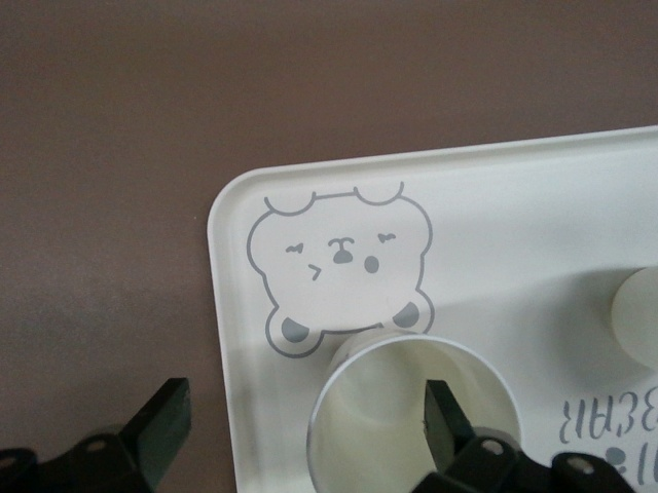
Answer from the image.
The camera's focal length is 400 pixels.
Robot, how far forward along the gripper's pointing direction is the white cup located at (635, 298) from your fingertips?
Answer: 1.9 inches.
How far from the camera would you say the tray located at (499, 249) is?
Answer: 8.9 inches.
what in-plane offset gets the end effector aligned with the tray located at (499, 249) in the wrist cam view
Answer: Right 4.1 inches, then up 2.3 inches.
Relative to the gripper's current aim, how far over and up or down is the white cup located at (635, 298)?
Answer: Right 6.7 inches, then up 1.3 inches.
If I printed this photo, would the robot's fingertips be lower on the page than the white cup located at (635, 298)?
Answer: Yes.
